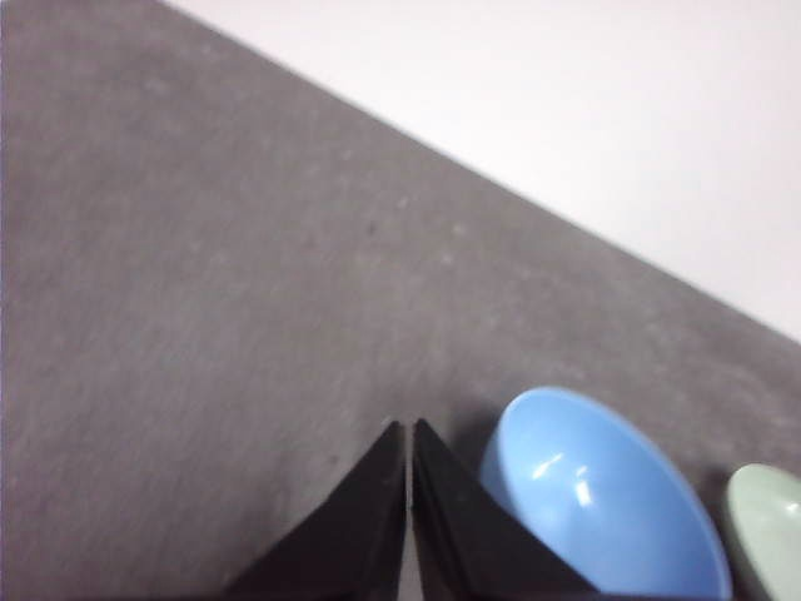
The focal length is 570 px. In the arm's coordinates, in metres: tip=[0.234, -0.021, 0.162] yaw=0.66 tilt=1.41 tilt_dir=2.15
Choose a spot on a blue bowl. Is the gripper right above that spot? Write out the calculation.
Blue bowl: pixel (568, 466)
Where the gripper would land: below the image
Gap right in the image ≈ 0.164 m
Gap up in the image ≈ 0.155 m
Image right, in the arm's axes = (cos(yaw), sin(yaw)) = (cos(0.66), sin(0.66)) = (0.790, 0.613)
Image up, in the arm's axes = (-sin(yaw), cos(yaw)) = (-0.613, 0.790)
Move = gap right * image right + gap up * image up = 0.164 * (0.790, 0.613) + 0.155 * (-0.613, 0.790) = (0.035, 0.223) m
Target = tip + move = (0.234, -0.021) + (0.035, 0.223) = (0.269, 0.202) m
Length of the move = sqrt(0.035^2 + 0.223^2) = 0.226 m
Lined up (within 0.02 m)? 0.226 >= 0.02, so no
